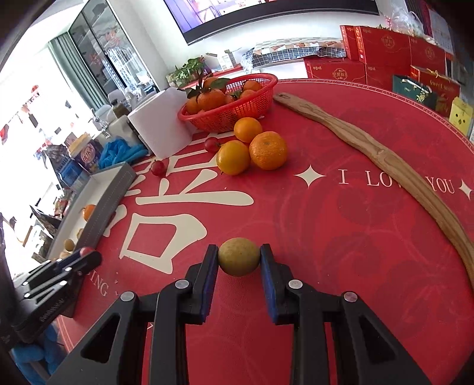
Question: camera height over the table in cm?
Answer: 12.5

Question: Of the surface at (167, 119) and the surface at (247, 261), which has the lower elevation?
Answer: surface at (247, 261)

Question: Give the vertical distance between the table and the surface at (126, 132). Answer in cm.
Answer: 6.3

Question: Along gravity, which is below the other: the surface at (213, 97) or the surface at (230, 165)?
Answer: surface at (230, 165)

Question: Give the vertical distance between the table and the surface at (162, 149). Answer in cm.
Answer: 1.9

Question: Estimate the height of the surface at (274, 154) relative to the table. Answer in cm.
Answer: 2.3

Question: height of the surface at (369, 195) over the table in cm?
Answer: 0.0

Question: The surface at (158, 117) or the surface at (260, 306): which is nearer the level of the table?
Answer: surface at (260, 306)

